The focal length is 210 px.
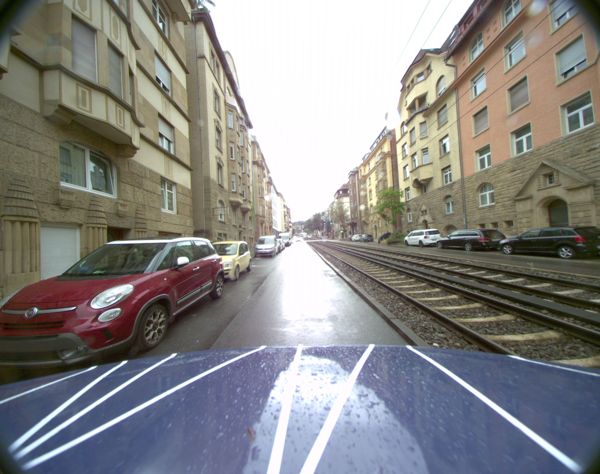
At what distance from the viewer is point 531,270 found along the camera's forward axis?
7880 mm

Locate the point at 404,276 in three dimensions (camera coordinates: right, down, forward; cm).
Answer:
(401, 143, 818)

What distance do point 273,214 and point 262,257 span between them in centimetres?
3840

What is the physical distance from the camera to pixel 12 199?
4.94m

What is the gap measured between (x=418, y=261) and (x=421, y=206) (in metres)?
19.2

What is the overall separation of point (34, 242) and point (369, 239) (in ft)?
124

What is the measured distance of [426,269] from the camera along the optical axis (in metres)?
9.00

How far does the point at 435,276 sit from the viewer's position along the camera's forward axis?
7.34 m

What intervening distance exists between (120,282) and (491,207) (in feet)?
78.6

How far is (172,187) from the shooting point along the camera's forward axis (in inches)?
463

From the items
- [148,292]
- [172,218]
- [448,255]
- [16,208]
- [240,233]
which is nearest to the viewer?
[148,292]

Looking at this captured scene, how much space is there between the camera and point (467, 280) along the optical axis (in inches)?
270

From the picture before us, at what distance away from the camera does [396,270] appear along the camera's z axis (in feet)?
31.2

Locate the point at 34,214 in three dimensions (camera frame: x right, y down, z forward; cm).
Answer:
(-687, -63, 543)

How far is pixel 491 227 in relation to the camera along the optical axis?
1792cm

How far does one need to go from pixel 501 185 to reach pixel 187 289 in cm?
2275

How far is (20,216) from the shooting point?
5016 mm

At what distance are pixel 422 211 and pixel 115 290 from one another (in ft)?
102

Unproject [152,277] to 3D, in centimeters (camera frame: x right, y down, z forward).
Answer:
(-240, 61, 341)

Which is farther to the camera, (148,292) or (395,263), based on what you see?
(395,263)

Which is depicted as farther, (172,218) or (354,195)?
(354,195)

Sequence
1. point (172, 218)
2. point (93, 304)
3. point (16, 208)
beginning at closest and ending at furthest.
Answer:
point (93, 304) → point (16, 208) → point (172, 218)
